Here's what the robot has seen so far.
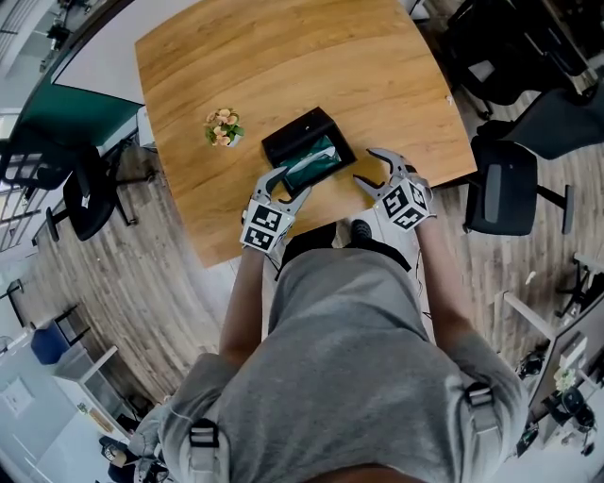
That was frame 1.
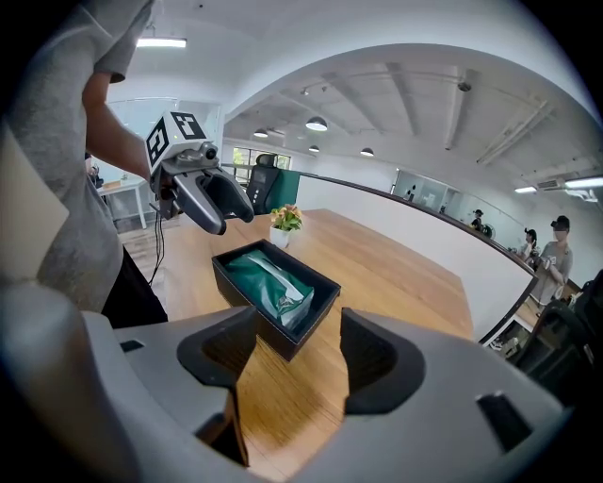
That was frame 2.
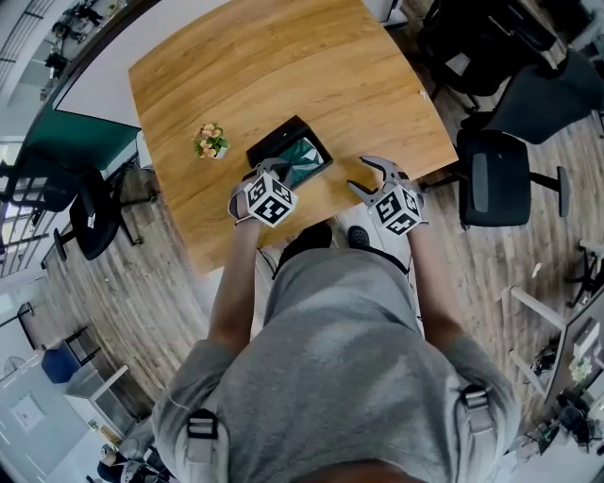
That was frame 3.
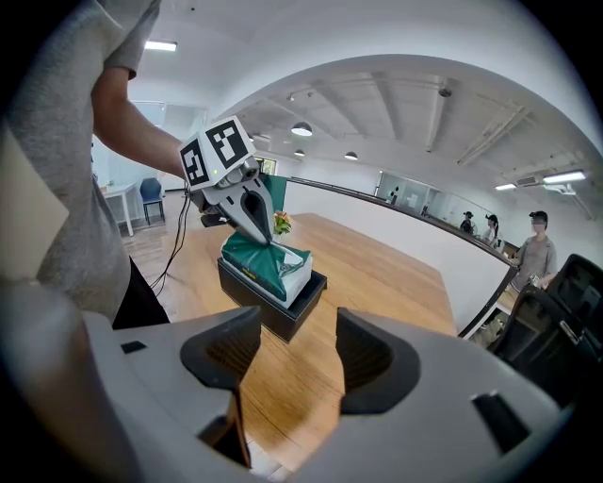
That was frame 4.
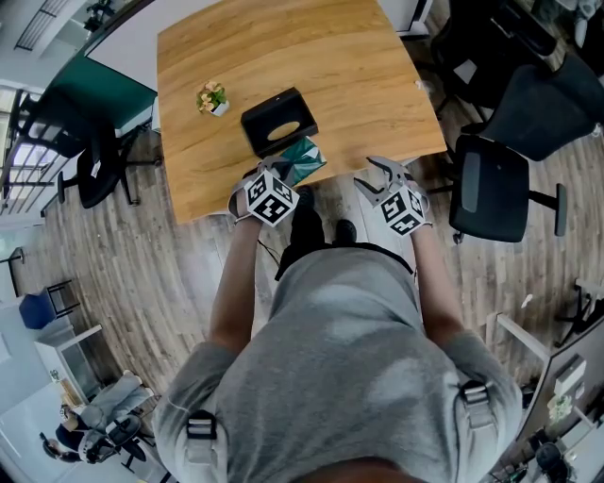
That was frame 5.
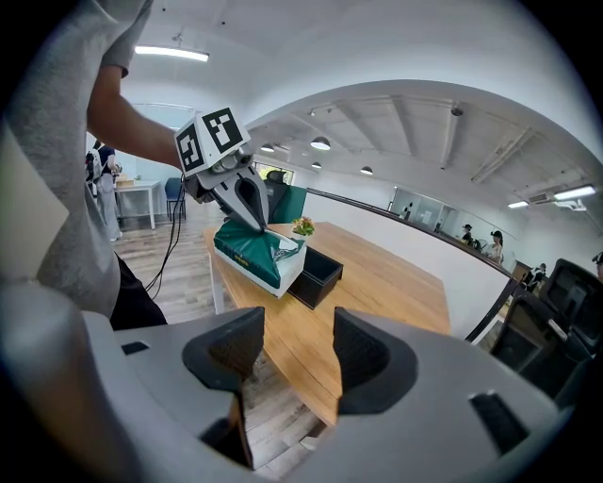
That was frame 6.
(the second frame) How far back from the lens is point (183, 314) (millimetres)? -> 205
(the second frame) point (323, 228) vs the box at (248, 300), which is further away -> point (323, 228)
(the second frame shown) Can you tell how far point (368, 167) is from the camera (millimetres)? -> 5324
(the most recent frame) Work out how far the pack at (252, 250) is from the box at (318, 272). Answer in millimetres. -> 287
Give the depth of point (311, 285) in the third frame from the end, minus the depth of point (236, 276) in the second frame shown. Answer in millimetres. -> 79
